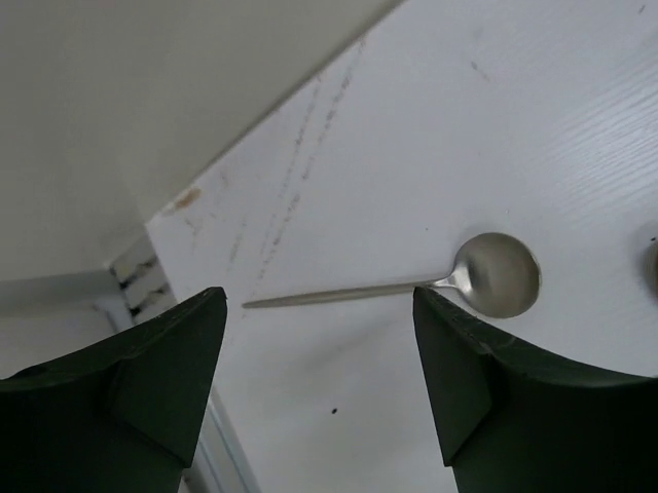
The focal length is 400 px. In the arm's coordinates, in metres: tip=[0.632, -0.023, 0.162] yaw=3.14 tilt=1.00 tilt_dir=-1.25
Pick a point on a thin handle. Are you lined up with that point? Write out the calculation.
Thin handle: at (355, 293)
Where the gripper would land if lowered vertically: (408, 282)
Error right in the picture ≈ -0.038 m
Error up in the picture ≈ -0.008 m
Picture right, in the arm's axes = (cos(yaw), sin(yaw)) = (cos(3.14), sin(3.14)) = (-1.000, 0.002)
Picture up, in the arm's axes = (-sin(yaw), cos(yaw)) = (-0.002, -1.000)
Move = error right × picture right + error up × picture up = -0.038 × (-1.000, 0.002) + (-0.008) × (-0.002, -1.000) = (0.038, 0.008) m
Goal = tip + move = (0.632, -0.023) + (0.038, 0.008) = (0.670, -0.015) m
Distance to move = √(0.038² + 0.008²) = 0.039 m
Lined up (within 0.02 m)? 0.039 ≥ 0.02, so no
